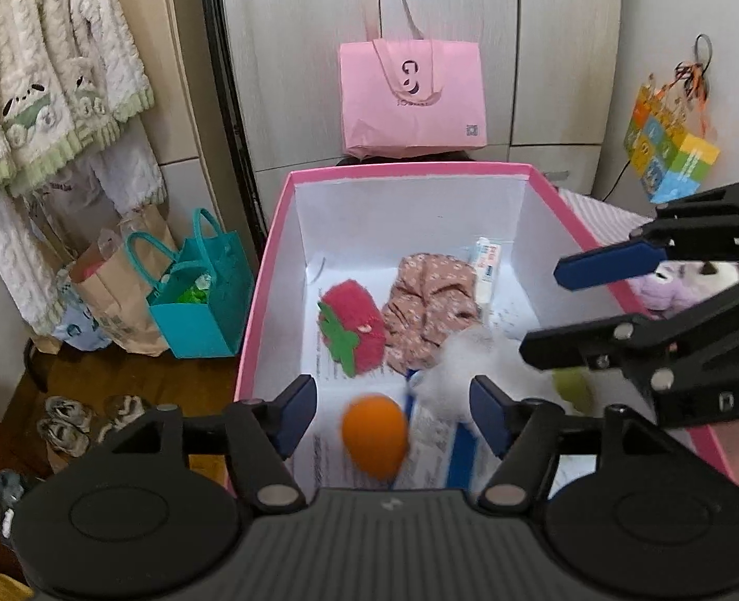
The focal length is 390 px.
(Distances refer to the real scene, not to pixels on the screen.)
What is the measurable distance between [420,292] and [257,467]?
229 mm

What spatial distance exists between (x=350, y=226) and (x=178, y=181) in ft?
3.086

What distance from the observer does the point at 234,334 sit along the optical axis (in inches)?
36.50

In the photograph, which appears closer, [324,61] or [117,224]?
[324,61]

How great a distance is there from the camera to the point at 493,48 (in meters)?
0.781

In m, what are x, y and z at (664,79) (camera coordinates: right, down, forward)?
(0.715, -0.541, 0.626)

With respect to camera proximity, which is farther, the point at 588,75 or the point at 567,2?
the point at 588,75

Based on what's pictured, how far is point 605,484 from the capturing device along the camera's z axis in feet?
0.180

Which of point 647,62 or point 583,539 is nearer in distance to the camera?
point 583,539

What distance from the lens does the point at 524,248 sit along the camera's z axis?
324 millimetres

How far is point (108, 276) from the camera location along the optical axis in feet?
2.597

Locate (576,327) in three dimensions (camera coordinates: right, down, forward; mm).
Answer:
(73, 10, 124)

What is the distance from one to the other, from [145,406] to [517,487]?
46.51 inches

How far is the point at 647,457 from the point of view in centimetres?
5.9

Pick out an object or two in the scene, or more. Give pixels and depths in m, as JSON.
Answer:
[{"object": "pink tote bag", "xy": [411, 101], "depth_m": 0.755}, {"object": "pink box", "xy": [265, 283], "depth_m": 0.209}, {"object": "blurred orange ball", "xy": [375, 434], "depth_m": 0.210}, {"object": "red strawberry plush", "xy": [357, 325], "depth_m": 0.262}, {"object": "crumpled pink floral cloth", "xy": [429, 304], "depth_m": 0.270}, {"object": "purple plush", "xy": [666, 289], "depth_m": 0.283}]

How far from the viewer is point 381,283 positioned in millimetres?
350

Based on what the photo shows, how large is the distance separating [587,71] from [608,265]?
1.036 meters

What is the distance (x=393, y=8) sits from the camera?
699mm
